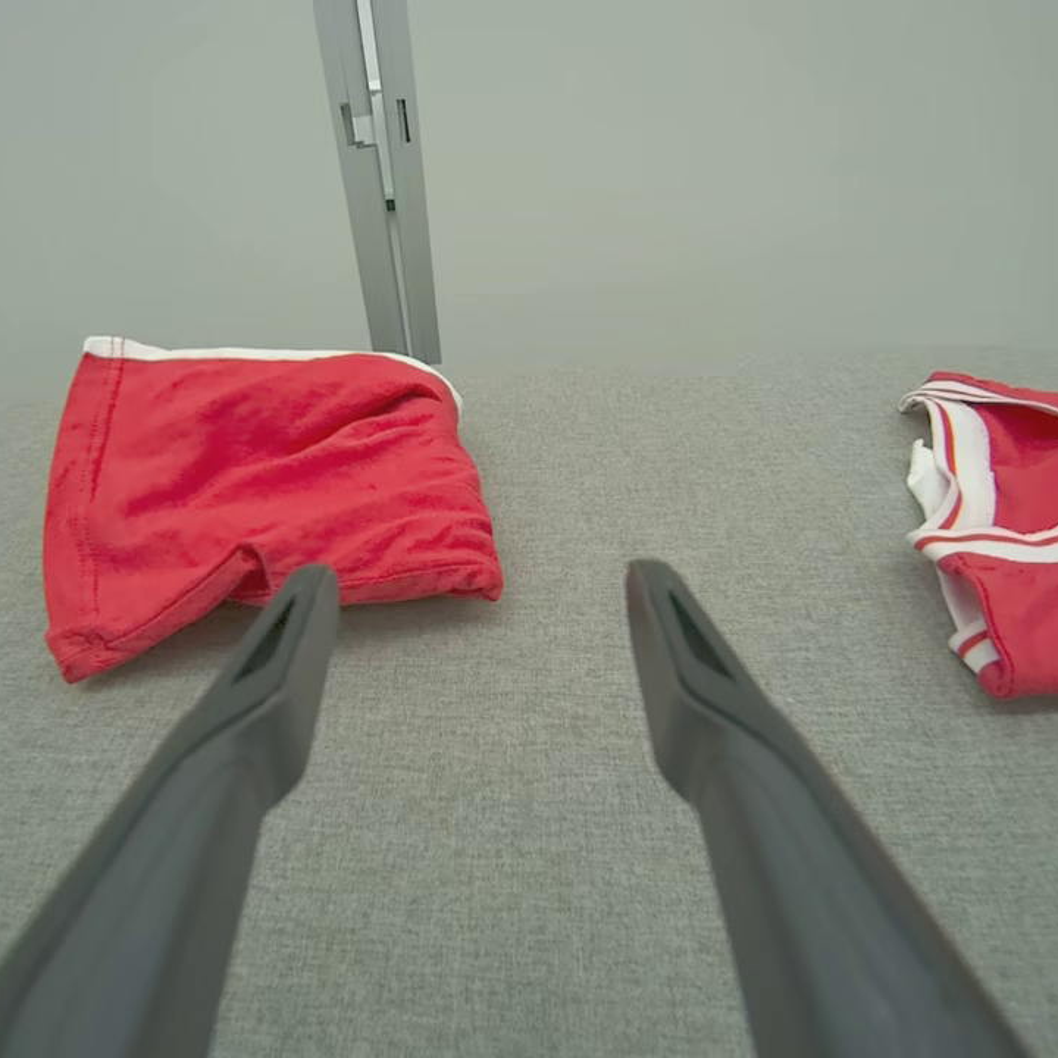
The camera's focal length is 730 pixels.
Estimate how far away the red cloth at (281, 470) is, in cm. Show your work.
Real span ≈ 16.1 cm
Endpoints: (46, 517), (457, 436)
Span in the image = √((457 − 46)² + (517 − 436)²) = 419 px
Depth = focal length × real span ÷ span in the image = 730 × 16.1 ÷ 419 = 28.1 cm
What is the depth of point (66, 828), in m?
0.207
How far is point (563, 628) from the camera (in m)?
0.249
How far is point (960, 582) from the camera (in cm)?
23.6
